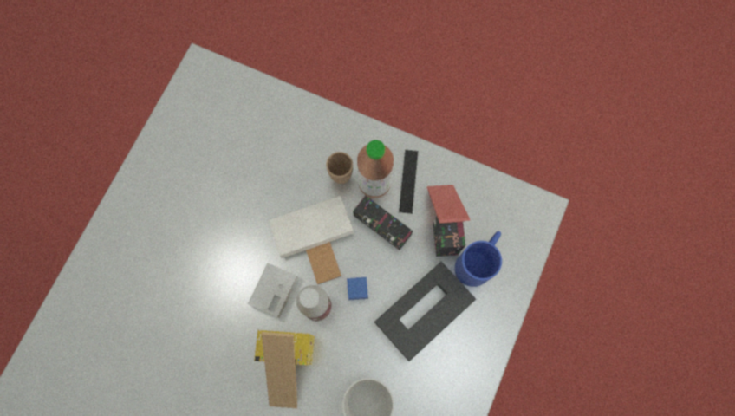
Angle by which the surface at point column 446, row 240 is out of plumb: 90°
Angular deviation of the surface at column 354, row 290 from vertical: 90°
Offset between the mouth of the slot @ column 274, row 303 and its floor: 1 cm
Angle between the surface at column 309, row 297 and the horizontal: 0°
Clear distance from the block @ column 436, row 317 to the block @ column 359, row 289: 4 cm
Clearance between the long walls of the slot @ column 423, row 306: 2 cm
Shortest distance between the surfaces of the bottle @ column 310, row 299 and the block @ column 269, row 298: 3 cm
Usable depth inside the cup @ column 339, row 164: 6 cm
